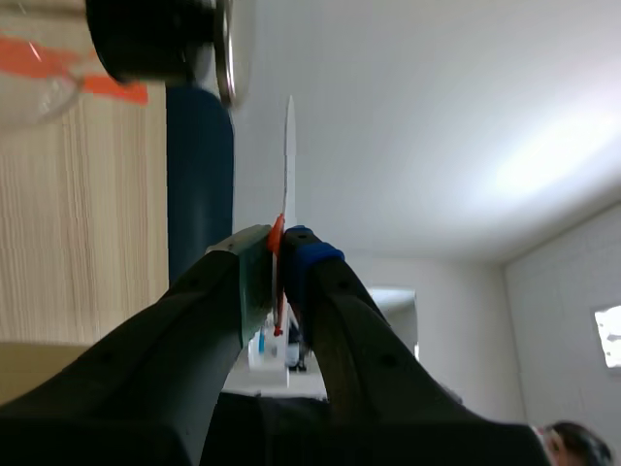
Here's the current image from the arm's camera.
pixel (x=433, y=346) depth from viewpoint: 2.566 m.
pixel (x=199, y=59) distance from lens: 0.112 m.
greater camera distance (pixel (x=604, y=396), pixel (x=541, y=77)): Pixel (x=604, y=396).
